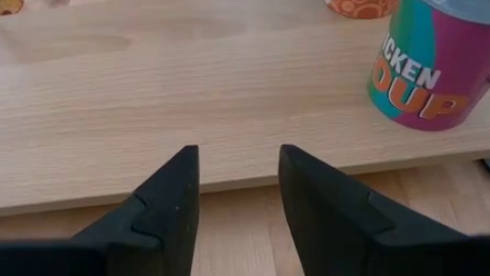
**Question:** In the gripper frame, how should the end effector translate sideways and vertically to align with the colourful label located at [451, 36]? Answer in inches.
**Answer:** 4.1 inches right, then 1.0 inches up

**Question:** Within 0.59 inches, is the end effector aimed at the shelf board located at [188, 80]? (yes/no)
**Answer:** No

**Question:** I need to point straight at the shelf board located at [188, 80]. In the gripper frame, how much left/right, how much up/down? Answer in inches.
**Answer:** 1.1 inches left, then 0.9 inches down

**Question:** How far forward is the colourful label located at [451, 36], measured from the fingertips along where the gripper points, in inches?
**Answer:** 3.0 inches

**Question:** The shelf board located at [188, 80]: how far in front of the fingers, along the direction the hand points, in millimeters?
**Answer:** 163 millimeters

